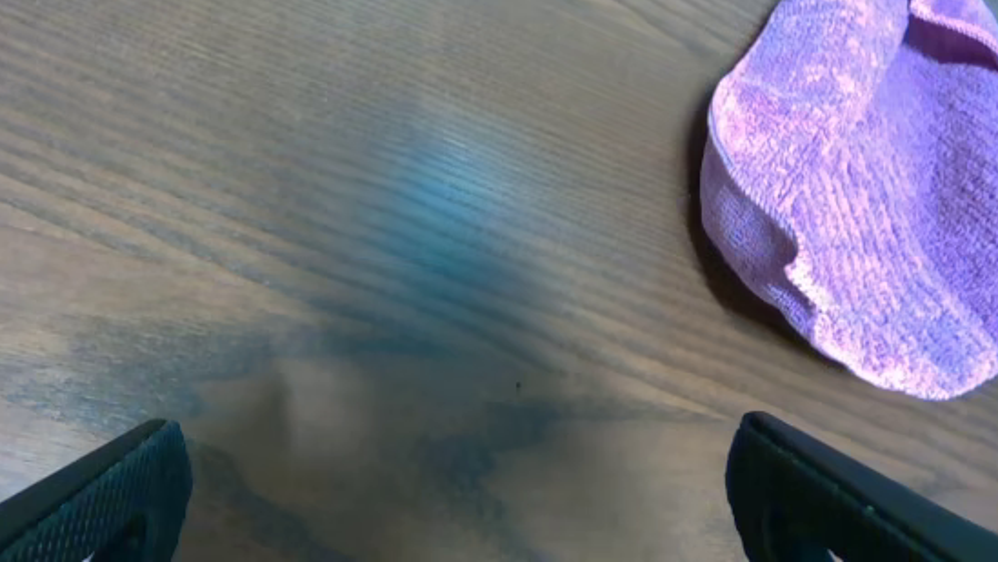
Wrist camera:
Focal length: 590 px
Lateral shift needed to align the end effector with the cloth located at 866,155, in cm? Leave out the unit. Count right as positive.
21.2
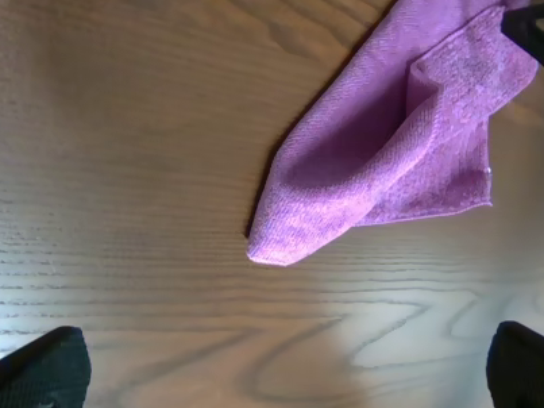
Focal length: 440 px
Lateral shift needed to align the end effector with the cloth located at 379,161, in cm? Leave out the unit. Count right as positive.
6.6
